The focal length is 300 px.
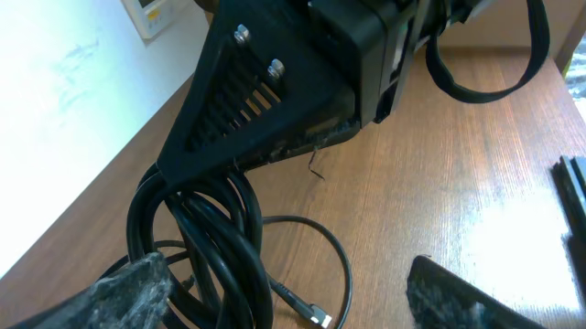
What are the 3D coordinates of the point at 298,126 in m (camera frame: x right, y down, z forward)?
(0.001, -0.013, 0.101)

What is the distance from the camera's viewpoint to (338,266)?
0.369m

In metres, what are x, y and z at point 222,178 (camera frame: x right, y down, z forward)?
(-0.030, 0.006, 0.123)

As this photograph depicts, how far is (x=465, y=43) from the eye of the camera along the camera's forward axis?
66.0 cm

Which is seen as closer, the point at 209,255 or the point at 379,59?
the point at 379,59

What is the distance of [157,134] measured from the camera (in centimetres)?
62.7

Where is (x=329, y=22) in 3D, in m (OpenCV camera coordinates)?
(0.009, -0.037, 0.077)

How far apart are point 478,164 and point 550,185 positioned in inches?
3.46

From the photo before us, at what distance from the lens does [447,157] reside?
458 millimetres

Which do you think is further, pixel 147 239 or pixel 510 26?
pixel 510 26

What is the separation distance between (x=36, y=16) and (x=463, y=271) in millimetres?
690

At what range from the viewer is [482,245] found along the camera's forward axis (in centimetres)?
35.7

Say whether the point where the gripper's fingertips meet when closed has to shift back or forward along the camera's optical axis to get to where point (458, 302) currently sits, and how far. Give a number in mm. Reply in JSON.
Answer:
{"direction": "back", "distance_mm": 26}

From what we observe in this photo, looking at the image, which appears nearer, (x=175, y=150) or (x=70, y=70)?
(x=175, y=150)

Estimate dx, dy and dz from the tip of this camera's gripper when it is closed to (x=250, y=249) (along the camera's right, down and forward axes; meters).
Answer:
(-0.017, 0.001, 0.027)

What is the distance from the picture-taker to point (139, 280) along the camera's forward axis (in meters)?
0.075

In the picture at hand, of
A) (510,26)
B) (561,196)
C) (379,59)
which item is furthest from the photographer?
(510,26)

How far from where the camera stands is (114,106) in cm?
58.6

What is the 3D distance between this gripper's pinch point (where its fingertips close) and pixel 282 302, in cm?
28.5

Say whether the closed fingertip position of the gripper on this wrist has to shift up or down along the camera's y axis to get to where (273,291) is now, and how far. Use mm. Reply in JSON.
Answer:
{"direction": "down", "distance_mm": 120}

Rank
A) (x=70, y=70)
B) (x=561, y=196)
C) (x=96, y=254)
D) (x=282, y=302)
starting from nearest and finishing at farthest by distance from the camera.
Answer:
(x=282, y=302), (x=561, y=196), (x=96, y=254), (x=70, y=70)

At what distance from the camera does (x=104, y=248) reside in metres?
0.446

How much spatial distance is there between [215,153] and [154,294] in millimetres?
52

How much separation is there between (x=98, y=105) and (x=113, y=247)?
0.905 feet

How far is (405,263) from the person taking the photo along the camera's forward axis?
14.07 inches

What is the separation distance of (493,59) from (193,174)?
711 millimetres

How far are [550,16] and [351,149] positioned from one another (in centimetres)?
48.2
